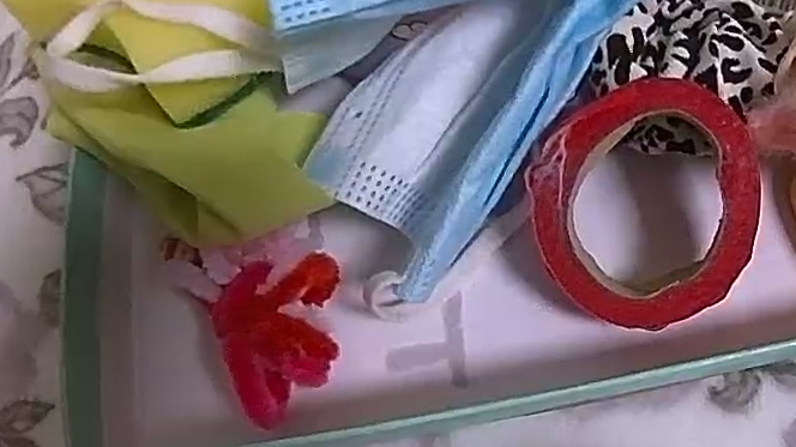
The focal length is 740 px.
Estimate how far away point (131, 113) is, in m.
0.160
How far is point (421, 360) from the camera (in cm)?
18.6
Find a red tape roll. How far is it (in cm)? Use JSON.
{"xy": [591, 130], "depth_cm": 16.0}
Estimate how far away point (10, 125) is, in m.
0.236
